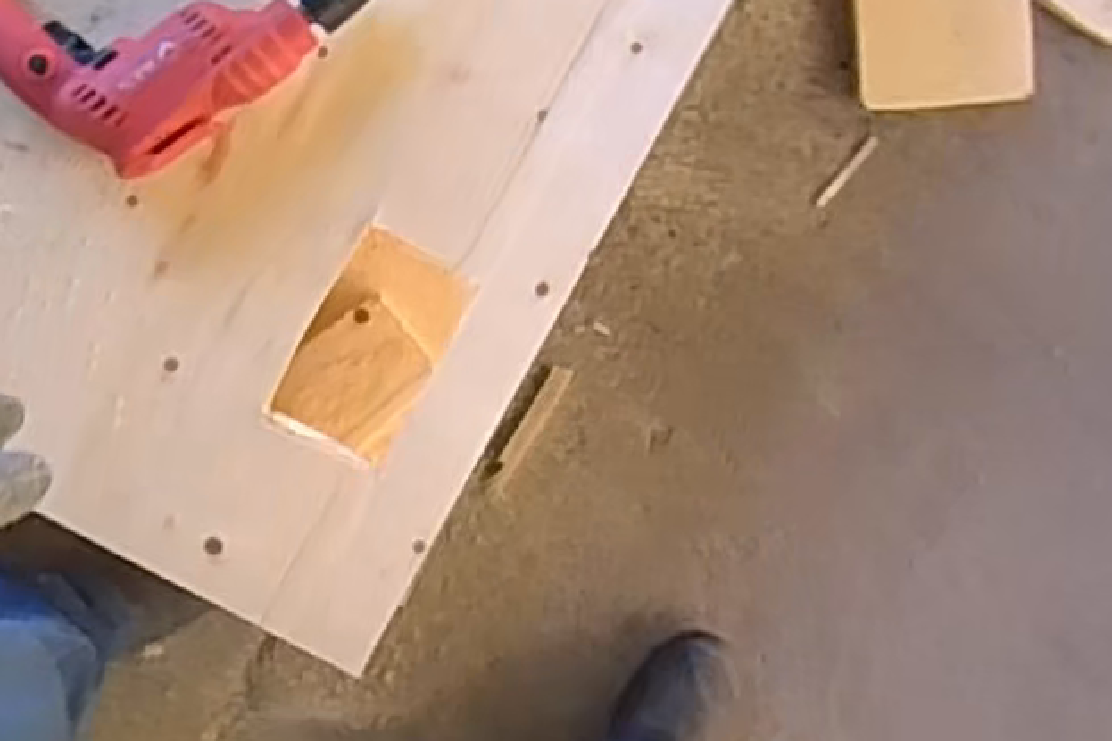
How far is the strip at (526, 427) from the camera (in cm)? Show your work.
Endpoints: (564, 367), (493, 490)
Real size ~ 12.9 cm
Apparent size = sqrt((564 - 493)**2 + (490 - 367)**2) = 142 px
Focal length ~ 1290 px
Depth = focal length * real size / apparent size = 1290 * 12.9 / 142 = 117.2 cm
